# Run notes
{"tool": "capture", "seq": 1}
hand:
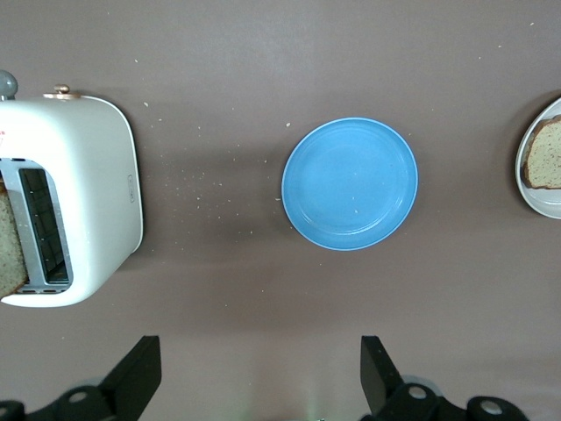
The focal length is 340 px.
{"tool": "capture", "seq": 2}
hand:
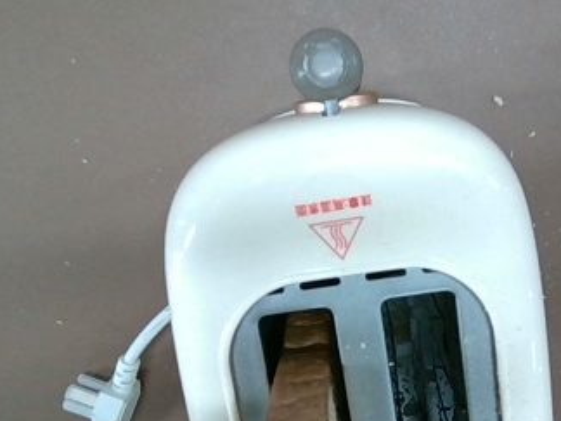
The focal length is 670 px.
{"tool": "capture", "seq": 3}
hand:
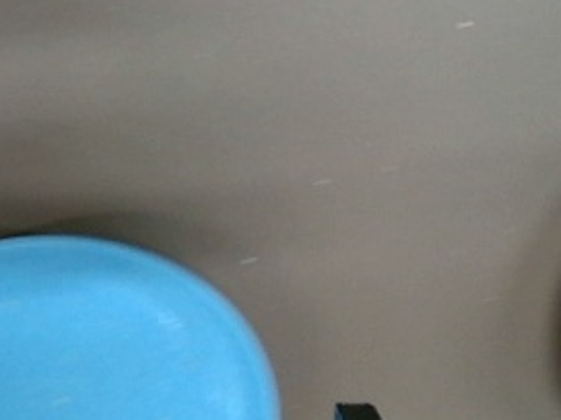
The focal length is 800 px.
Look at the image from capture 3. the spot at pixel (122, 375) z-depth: 34 cm
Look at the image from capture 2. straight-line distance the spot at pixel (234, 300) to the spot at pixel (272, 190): 4 cm
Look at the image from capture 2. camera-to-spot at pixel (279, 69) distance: 37 cm
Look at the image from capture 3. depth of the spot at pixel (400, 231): 37 cm
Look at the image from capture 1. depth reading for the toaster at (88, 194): 35 cm
